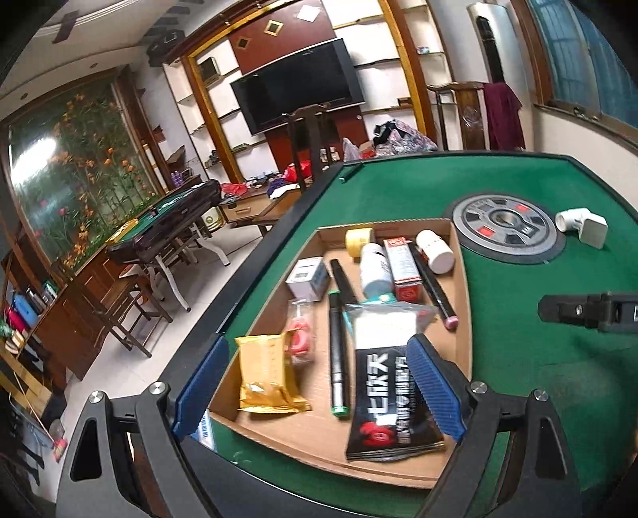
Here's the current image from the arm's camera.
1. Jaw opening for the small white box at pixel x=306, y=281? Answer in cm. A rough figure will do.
roughly 5 centimetres
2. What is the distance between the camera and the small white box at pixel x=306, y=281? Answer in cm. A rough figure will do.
Its depth is about 28 centimetres.
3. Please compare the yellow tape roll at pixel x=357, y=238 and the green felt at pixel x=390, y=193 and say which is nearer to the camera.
The yellow tape roll is closer to the camera.
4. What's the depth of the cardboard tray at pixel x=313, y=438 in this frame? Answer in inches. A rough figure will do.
Roughly 7 inches.
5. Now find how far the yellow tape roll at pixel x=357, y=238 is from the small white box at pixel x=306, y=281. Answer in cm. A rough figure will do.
Looks like 9 centimetres.
